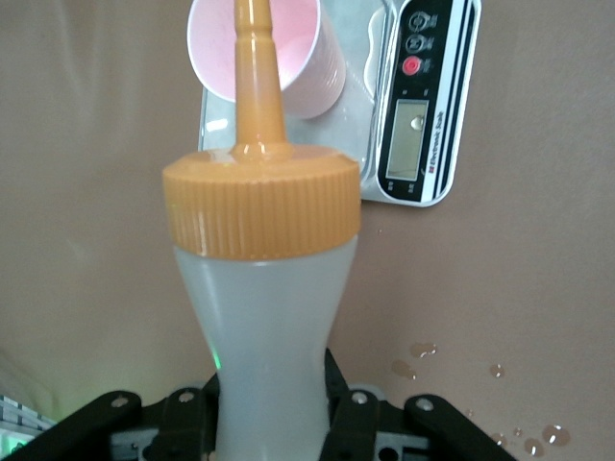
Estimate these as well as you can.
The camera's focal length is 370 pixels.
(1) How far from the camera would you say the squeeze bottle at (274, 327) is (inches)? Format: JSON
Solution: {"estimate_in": 3.6}
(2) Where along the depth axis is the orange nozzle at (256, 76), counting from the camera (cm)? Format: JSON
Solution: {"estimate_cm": 8.9}
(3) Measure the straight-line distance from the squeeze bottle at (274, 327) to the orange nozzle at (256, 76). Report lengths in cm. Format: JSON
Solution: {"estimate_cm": 6.1}
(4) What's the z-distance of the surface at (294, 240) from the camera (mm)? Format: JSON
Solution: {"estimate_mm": 81}
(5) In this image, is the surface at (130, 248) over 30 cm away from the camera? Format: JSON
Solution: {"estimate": true}
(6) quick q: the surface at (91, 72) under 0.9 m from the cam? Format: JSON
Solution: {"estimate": true}
